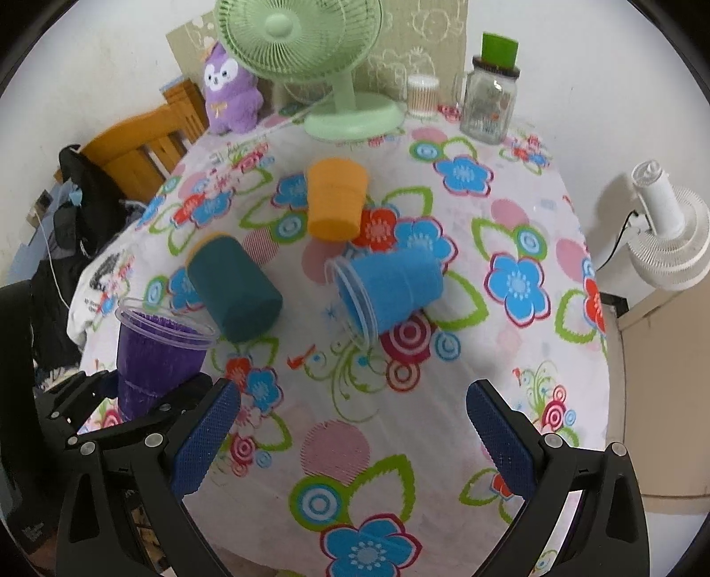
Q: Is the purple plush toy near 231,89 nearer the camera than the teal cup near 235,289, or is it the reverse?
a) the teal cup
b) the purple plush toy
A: a
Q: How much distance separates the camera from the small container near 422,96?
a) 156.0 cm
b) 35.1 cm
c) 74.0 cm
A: b
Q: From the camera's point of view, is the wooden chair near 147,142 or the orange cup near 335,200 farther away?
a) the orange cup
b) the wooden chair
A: b
